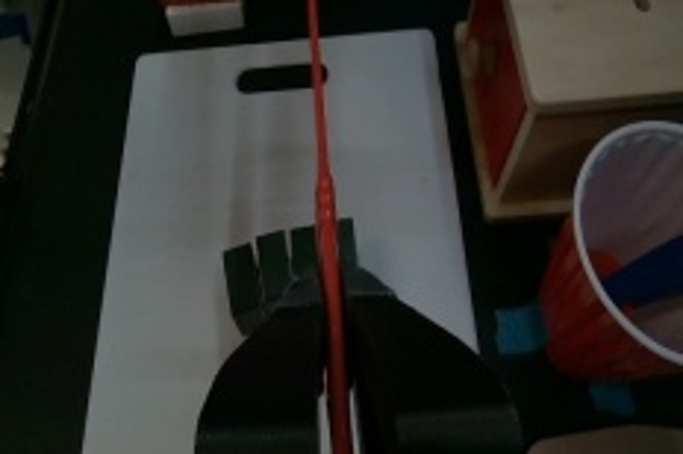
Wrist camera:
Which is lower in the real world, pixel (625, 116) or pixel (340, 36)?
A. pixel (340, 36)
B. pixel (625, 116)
A.
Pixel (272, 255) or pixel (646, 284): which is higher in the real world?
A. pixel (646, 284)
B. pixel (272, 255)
A.
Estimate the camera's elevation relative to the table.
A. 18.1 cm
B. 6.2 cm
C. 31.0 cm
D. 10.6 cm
C.
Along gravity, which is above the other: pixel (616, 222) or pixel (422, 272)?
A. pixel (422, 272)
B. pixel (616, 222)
B.
